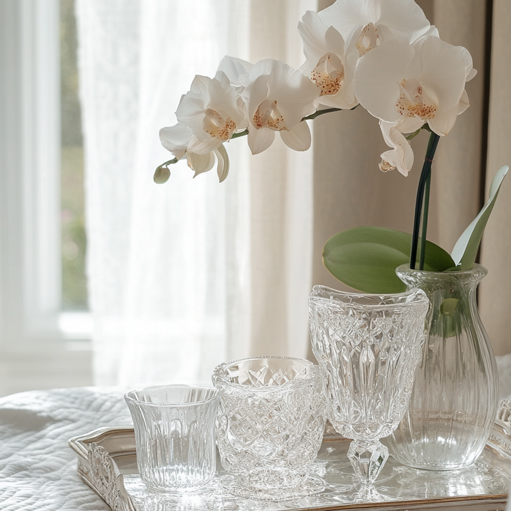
Input: The clear glass vase near (449, 376), length end to end? Reply in plain English.
Output: I'd say 19.0 centimetres.
Input: What's the distance to the clear glass vase near (449, 376) from the camera position? Reply in plain English.
Output: 118.6 centimetres.
